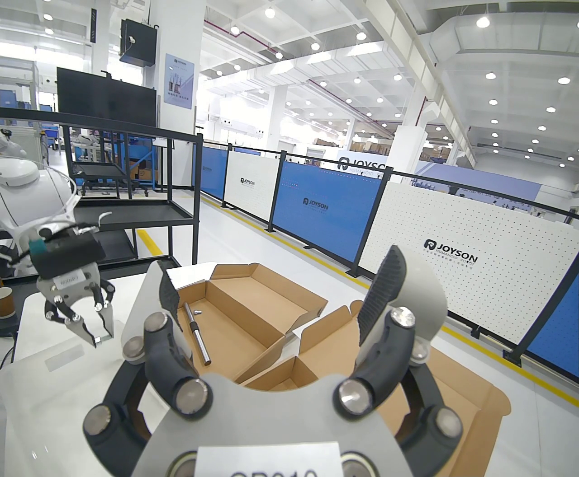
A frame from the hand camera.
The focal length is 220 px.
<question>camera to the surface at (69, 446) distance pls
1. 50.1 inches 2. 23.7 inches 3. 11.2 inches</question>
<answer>3. 11.2 inches</answer>
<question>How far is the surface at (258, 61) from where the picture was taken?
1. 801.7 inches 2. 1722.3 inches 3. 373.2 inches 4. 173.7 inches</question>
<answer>4. 173.7 inches</answer>
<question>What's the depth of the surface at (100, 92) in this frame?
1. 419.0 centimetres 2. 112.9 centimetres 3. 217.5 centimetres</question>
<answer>3. 217.5 centimetres</answer>
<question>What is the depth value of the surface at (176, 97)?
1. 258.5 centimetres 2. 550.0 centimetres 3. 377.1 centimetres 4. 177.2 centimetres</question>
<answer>1. 258.5 centimetres</answer>
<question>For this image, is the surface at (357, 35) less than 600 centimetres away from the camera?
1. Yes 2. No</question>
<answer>1. Yes</answer>
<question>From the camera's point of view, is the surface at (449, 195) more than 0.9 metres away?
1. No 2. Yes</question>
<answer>2. Yes</answer>
